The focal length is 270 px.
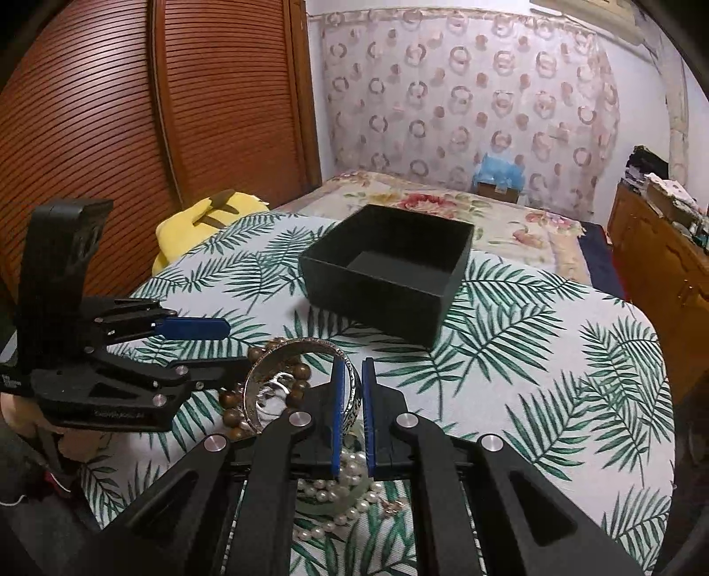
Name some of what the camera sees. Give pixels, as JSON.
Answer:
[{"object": "pale green bangle", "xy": [328, 500]}]

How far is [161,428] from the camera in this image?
0.093m

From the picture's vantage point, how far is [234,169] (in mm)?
922

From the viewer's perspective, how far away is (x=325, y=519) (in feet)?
0.396

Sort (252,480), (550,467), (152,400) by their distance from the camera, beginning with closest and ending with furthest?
(252,480) < (152,400) < (550,467)

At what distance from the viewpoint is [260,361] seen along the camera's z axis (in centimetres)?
13.6

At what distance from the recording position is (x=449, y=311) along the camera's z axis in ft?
0.798

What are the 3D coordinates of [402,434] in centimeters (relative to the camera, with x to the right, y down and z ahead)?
(1.5, 4.1, 7.4)

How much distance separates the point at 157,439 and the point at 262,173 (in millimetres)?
1153

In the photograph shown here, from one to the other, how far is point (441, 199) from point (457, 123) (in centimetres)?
93.7

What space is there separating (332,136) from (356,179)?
1043 mm

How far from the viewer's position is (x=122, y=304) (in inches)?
5.89

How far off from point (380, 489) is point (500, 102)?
7.008ft

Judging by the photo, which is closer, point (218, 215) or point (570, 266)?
point (218, 215)

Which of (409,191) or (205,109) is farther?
(409,191)

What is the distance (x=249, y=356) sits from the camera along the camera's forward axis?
18.6 centimetres

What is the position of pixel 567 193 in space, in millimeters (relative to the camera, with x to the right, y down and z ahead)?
(1540, -759, 1401)

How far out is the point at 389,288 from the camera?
0.195 m
